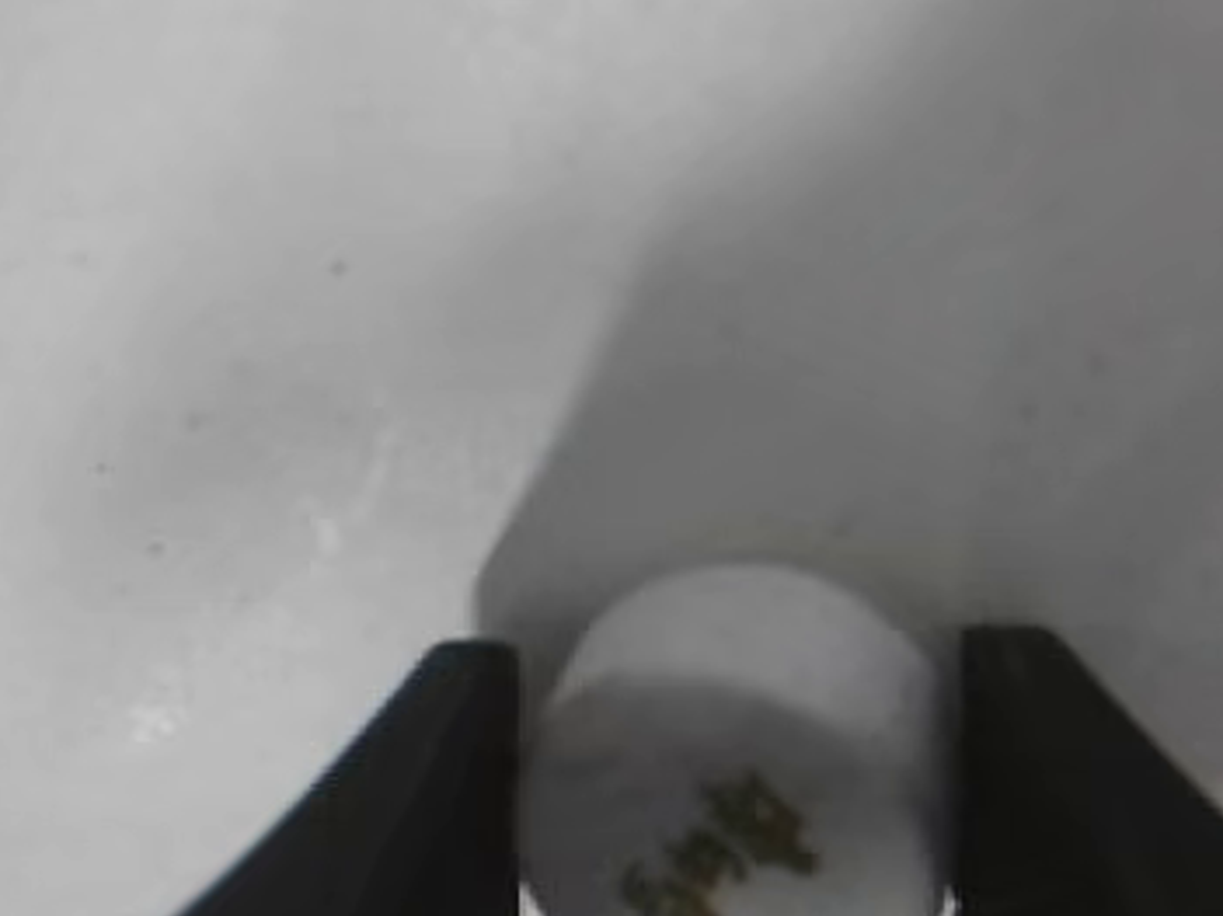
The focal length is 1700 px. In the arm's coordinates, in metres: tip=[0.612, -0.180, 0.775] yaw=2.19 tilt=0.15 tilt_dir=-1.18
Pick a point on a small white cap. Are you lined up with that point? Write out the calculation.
Small white cap: pixel (740, 841)
Going straight down, the gripper lands at: (747, 758)
Gap right in the picture ~ 0.002 m
Gap up in the picture ~ 0.004 m
Picture right, in the arm's axes = (cos(yaw), sin(yaw)) = (cos(2.19), sin(2.19)) = (-0.580, 0.814)
Picture up, in the arm's axes = (-sin(yaw), cos(yaw)) = (-0.814, -0.580)
Move = gap right * picture right + gap up * picture up = 0.002 * (-0.580, 0.814) + 0.004 * (-0.814, -0.580) = (-0.004, -0.001) m
Target = tip + move = (0.612, -0.180) + (-0.004, -0.001) = (0.608, -0.181) m
Length of the move = sqrt((-0.004)**2 + (-0.001)**2) = 0.004 m
Lined up (within 0.02 m)? 0.004 < 0.02, so yes
